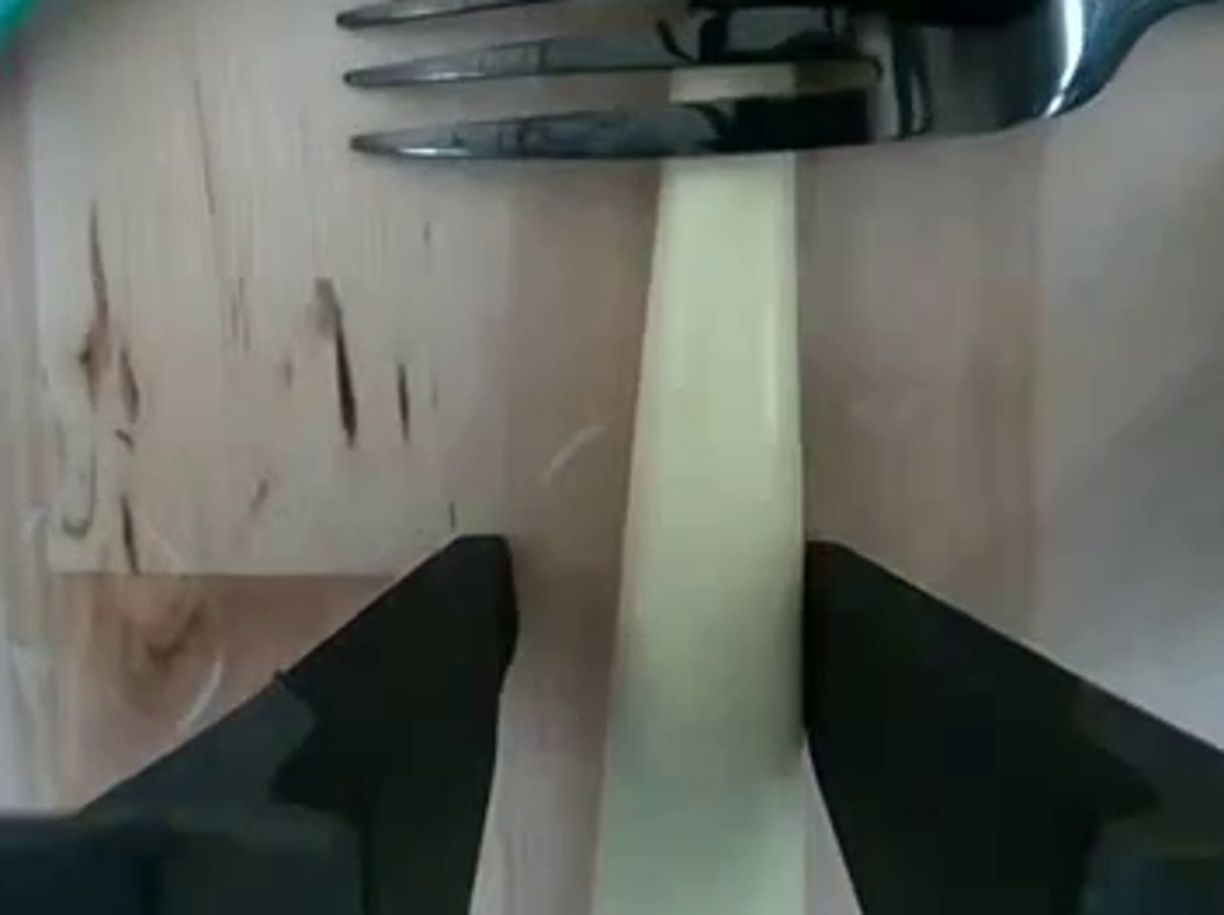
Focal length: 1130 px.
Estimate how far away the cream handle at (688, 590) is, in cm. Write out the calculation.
True size ~ 1.5 cm
Edge pixels: (620, 586), (804, 597)
Size in the image = sqrt((804 - 620)**2 + (597 - 586)**2) = 184 px
Depth = focal length * true size / size in the image = 1130 * 1.5 / 184 = 9.2 cm
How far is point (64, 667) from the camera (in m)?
0.101
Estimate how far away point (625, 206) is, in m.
0.093
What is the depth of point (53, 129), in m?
0.095
